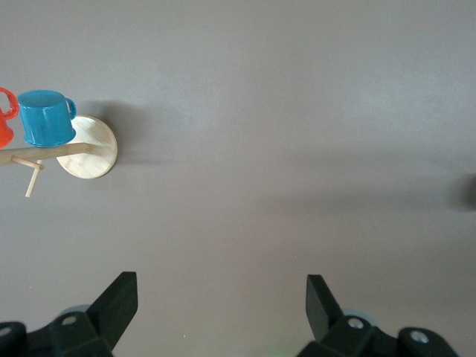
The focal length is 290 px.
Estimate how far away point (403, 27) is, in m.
0.546
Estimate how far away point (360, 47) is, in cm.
55.4
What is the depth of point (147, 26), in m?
0.555
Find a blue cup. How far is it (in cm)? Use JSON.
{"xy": [47, 113], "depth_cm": 43.4}
